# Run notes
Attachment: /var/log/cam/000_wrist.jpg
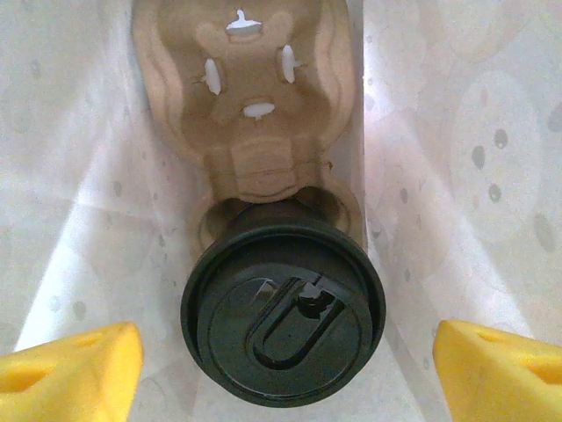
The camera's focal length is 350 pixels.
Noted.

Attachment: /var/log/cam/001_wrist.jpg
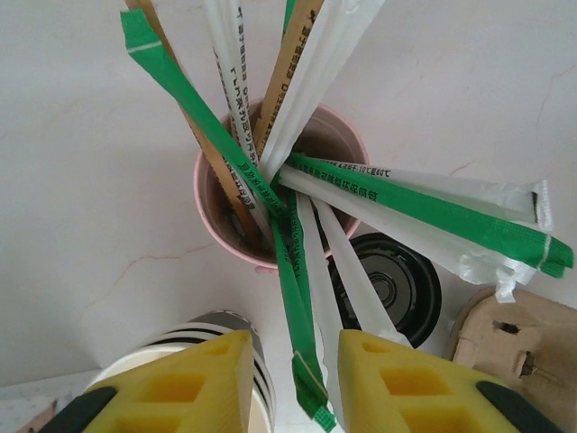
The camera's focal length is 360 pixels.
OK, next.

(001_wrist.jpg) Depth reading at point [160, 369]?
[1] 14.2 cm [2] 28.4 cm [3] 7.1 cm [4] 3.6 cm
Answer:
[3] 7.1 cm
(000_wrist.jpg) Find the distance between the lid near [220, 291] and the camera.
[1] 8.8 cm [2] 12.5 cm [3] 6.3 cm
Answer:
[2] 12.5 cm
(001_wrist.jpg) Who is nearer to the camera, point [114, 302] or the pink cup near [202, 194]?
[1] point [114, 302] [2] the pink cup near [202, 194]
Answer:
[2] the pink cup near [202, 194]
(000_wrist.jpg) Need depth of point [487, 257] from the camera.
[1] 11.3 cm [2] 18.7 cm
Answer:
[1] 11.3 cm
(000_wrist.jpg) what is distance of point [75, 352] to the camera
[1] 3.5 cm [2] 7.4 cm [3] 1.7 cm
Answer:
[2] 7.4 cm
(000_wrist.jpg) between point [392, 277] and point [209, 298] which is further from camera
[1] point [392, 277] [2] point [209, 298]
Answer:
[1] point [392, 277]
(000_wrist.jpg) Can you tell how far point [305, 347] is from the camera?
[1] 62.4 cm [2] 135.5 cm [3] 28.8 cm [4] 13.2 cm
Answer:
[4] 13.2 cm
